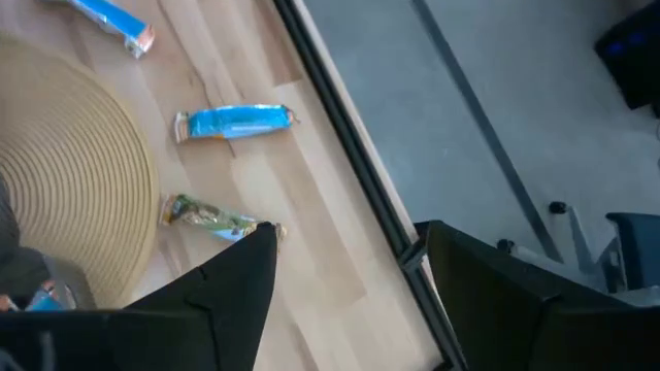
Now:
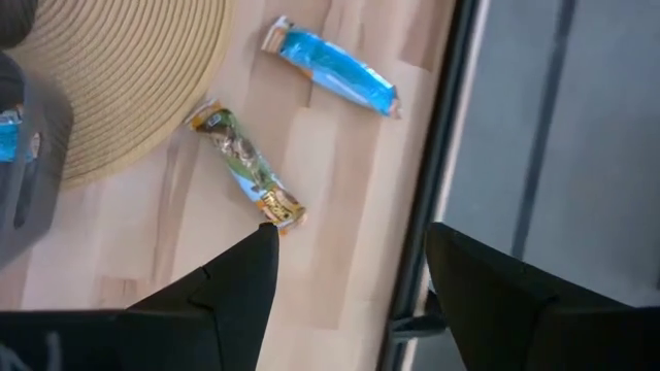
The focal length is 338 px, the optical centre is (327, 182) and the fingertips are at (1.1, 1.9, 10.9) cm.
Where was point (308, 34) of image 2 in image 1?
[201, 111]
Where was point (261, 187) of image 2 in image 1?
[238, 228]
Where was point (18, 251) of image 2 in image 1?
out of view
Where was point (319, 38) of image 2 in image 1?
[210, 109]
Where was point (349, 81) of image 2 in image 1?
[250, 122]
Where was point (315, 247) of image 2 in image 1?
[308, 249]
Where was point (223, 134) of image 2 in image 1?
[189, 211]
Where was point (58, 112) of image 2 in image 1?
[71, 269]
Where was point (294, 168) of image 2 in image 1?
[254, 203]
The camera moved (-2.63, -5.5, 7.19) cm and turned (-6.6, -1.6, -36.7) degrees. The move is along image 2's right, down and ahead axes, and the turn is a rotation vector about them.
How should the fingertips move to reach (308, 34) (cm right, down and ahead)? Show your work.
Match in image 1: (201, 111)
Lens distortion: small
Without the rotation = (201, 111) rotated by (6.6, 1.6, 36.7) degrees = (288, 11)
Disparity in y = 11 - 34 = -23 px
Pixels from centre = 11 - 182 = -171 px
Depth = (focal length * move down - pixels from centre * move ahead) / disparity = (338 * (-5.5) - (-171) * 7.19) / (-23) = (-1859 - (-1229.49)) / (-23) = -629.51 / (-23) = 27.4 cm
Right of the camera = (x - centre x) * depth / focal length = (308 - 327) * 27.4 / 338 = -1.5 cm
Down from the camera = (y - centre y) * depth / focal length = (34 - 182) * 27.4 / 338 = -12.0 cm
Offset = (right, down, depth) - fingertips = (-1.5, -12.0, 27.4) - (1.1, 1.9, 10.9) = (-2.6, -13.9, 16.5) cm
Between the fingers? no
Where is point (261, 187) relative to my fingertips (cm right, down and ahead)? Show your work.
Match in image 1: (238, 228)
Lens distortion: small
Without the rotation = (238, 228) rotated by (6.6, 1.6, 36.7) degrees = (250, 132)
Disparity in y = 132 - 187 = -55 px
Pixels from centre = 132 - 182 = -50 px
Depth = (focal length * move down - pixels from centre * move ahead) / disparity = (338 * (-5.5) - (-50) * 7.19) / (-55) = (-1859 - (-359.5)) / (-55) = -1499.5 / (-55) = 27.3 cm
Right of the camera = (x - centre x) * depth / focal length = (261 - 327) * 27.3 / 338 = -5.3 cm
Down from the camera = (y - centre y) * depth / focal length = (187 - 182) * 27.3 / 338 = 0.4 cm
Offset = (right, down, depth) - fingertips = (-5.3, 0.4, 27.3) - (1.1, 1.9, 10.9) = (-6.4, -1.5, 16.4) cm
Between the fingers? no
